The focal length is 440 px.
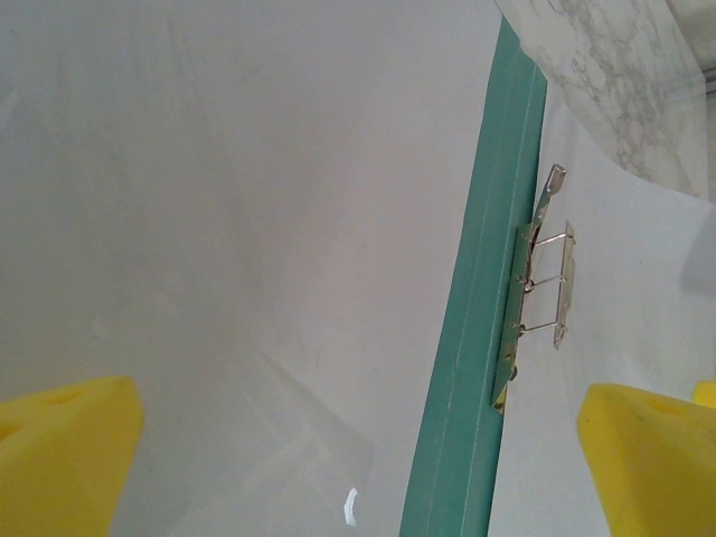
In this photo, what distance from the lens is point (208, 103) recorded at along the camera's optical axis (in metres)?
0.13

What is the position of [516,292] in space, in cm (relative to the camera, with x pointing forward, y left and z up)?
(22.8, -8.3, -1.4)

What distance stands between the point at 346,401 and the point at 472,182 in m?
0.12

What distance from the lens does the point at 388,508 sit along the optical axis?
0.17 metres

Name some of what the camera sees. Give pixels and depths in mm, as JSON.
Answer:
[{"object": "metal clip", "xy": [521, 282], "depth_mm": 229}]

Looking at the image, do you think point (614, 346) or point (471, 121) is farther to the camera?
point (614, 346)

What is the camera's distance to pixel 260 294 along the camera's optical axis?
0.13 metres

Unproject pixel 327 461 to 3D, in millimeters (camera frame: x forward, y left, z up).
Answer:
(147, 10, -66)

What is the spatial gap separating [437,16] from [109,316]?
0.617ft

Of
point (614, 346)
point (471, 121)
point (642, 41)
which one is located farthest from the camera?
point (642, 41)

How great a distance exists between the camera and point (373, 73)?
0.562 feet

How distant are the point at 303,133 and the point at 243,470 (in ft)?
0.35

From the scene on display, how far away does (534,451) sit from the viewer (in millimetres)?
238

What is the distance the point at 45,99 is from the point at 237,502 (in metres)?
0.12

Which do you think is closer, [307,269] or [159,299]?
[159,299]

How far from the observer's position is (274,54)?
14.2cm

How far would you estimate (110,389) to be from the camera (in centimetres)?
8.4

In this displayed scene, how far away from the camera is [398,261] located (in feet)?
0.57
